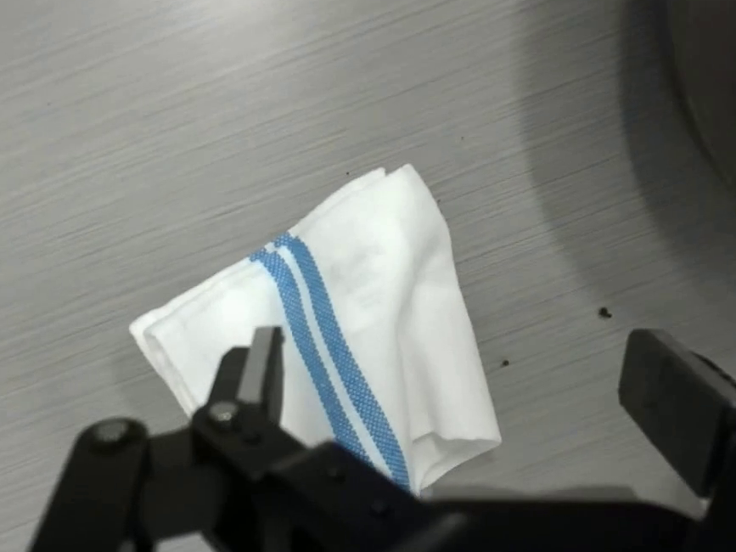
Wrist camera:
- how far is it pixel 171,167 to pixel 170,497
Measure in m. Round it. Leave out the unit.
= 0.22
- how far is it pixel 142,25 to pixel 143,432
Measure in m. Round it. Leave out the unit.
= 0.24
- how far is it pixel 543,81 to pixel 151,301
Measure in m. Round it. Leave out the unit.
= 0.22
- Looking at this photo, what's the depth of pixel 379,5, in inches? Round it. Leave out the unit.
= 12
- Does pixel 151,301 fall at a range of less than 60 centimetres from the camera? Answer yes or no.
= Yes.
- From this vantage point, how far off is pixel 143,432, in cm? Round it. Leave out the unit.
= 11
